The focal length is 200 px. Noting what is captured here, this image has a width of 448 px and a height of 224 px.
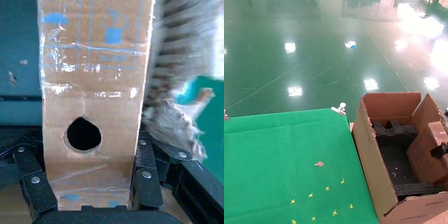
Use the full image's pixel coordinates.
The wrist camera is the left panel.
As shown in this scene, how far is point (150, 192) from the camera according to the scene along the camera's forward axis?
86mm

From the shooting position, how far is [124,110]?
0.327 ft

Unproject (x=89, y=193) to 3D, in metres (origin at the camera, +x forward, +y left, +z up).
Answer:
(0.112, 0.013, -0.046)

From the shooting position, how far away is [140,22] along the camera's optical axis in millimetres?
90

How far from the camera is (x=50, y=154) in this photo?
102mm

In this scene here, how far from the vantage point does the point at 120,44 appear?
91 millimetres

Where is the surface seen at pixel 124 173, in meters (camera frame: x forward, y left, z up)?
(0.111, -0.006, -0.033)

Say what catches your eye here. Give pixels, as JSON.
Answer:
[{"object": "box", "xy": [93, 103]}]

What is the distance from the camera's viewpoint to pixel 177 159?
110 millimetres

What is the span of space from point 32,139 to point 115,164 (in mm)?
51

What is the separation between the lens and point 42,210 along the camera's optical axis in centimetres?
7.0

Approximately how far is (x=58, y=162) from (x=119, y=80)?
0.174 ft

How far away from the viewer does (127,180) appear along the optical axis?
11.2 centimetres

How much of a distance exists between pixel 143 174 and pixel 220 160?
0.948ft
